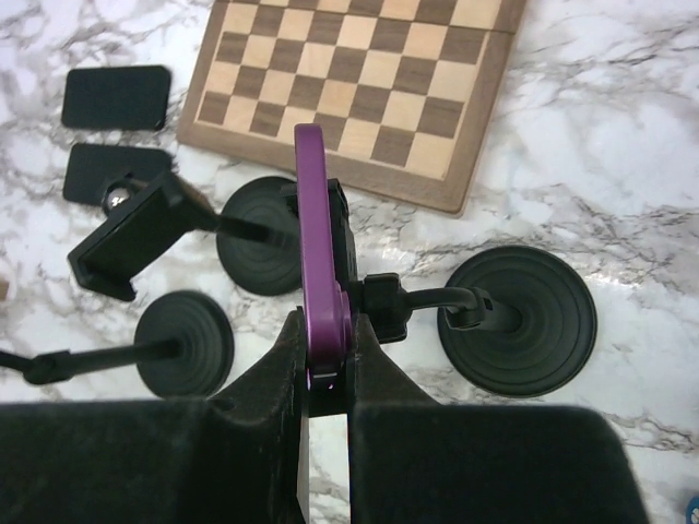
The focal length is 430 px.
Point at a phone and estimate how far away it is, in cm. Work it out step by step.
Pixel: (125, 98)
Endpoints: (116, 68), (116, 129)
Apparent size = 129 − 68 = 61 px
Real size ≈ 7.1 cm
Distance = focal length × real size ÷ apparent size = 430 × 7.1 ÷ 61 = 50.0 cm
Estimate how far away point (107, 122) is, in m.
0.48
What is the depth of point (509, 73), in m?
0.35
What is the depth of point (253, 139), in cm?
39.2
